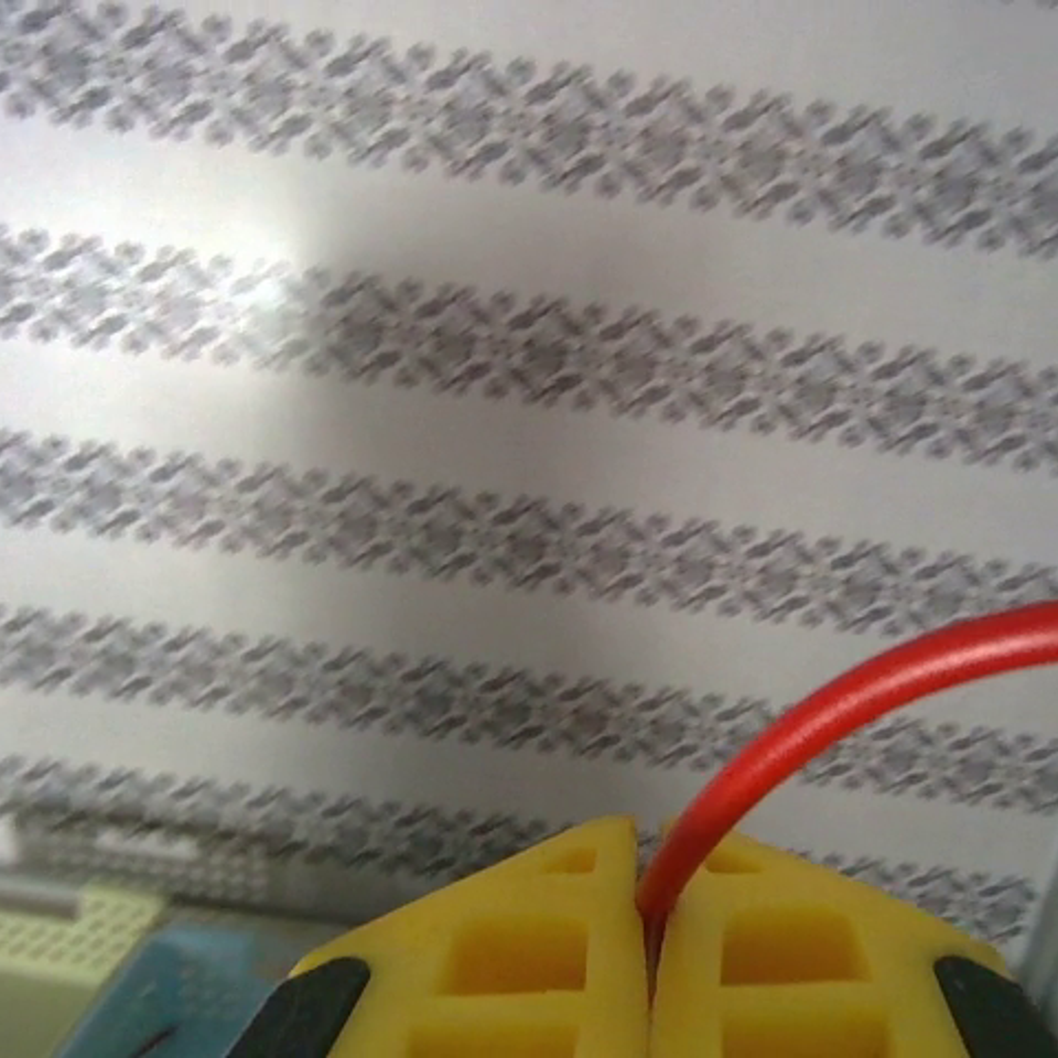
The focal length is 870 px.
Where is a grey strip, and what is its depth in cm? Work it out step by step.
Location: (153, 71)
Edge pixels: (601, 194), (617, 72)
Apparent span = √((617 − 601)² + (194 − 72)²) = 123 px
Real span ≈ 6.9 cm
Depth = focal length × real span / apparent span = 870 × 6.9 / 123 = 48.8 cm
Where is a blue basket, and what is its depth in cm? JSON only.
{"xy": [197, 981], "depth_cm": 57.6}
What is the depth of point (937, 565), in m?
0.607
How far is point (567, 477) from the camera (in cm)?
59.4
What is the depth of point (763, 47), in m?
0.503
